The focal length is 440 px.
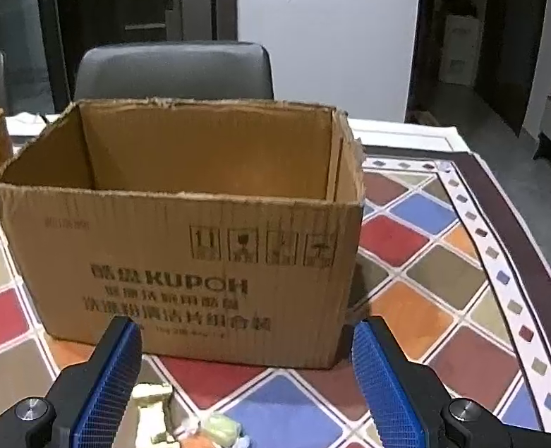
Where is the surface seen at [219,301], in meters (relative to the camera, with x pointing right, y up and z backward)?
(-0.035, -0.049, -0.271)

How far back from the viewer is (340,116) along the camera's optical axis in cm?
32.9

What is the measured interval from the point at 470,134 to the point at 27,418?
9.222 ft

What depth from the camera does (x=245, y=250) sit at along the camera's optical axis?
243 mm

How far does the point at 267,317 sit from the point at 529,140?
107.36 inches

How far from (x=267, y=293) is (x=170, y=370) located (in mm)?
112

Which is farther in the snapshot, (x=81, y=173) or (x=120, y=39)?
(x=120, y=39)

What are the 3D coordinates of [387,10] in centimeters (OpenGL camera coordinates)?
(37.3, 68.6, -126.0)

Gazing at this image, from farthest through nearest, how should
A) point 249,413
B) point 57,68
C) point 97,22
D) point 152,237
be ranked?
point 97,22, point 57,68, point 249,413, point 152,237

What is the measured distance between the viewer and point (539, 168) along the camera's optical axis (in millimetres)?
2180

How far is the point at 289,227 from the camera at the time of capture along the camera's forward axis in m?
0.233

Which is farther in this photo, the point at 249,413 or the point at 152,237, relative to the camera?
the point at 249,413

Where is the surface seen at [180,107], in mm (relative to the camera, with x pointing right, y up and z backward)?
(-78, 97, -347)

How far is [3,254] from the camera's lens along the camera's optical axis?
0.405m

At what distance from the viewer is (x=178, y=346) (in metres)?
0.307

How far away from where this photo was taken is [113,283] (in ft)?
0.884

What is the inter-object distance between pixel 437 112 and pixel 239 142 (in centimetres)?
275.0

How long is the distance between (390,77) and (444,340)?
1239 millimetres

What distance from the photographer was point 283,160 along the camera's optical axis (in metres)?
0.371

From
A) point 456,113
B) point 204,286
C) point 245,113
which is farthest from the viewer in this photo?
point 456,113

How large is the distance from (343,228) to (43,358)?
0.849 ft

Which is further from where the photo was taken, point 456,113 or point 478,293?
point 456,113

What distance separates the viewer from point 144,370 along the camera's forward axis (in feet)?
1.011
